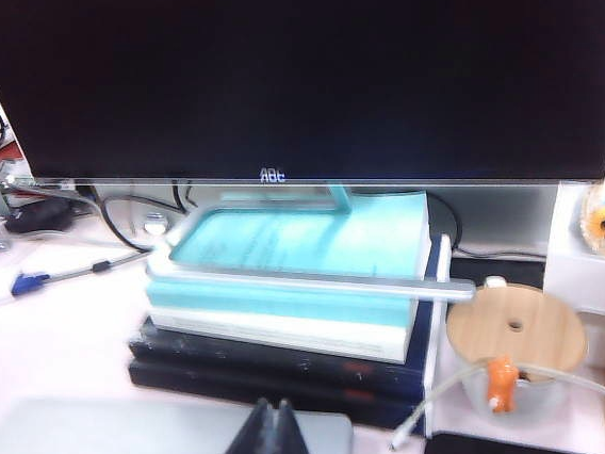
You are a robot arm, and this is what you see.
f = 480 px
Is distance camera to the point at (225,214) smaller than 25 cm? No
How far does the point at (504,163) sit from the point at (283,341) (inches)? 9.6 in
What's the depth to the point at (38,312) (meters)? 0.624 m
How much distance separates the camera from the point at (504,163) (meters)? 0.367 m
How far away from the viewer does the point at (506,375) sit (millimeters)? 333 mm
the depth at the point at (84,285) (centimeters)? 65.9 cm
